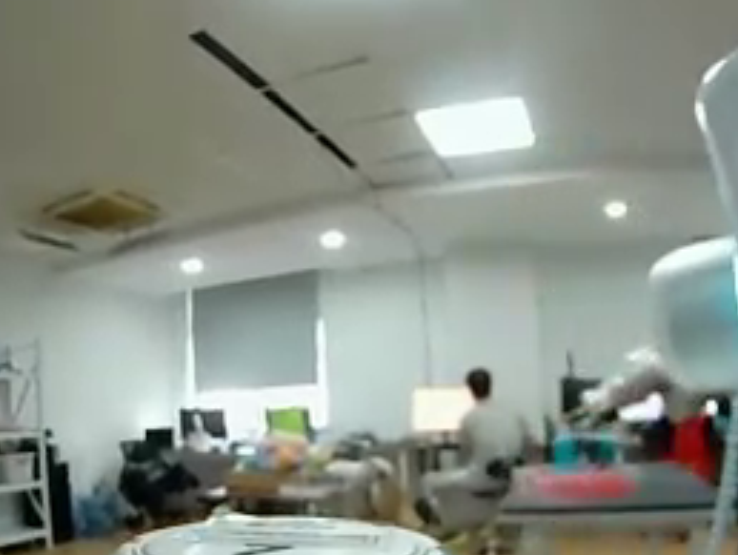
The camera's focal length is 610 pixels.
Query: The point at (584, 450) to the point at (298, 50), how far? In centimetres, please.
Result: 204.0
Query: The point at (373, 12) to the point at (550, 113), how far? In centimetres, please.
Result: 136.2
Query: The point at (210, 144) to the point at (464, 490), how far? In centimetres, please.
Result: 272.0
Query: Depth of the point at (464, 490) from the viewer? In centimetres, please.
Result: 380.4
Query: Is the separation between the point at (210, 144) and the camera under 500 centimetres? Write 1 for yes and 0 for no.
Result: 1
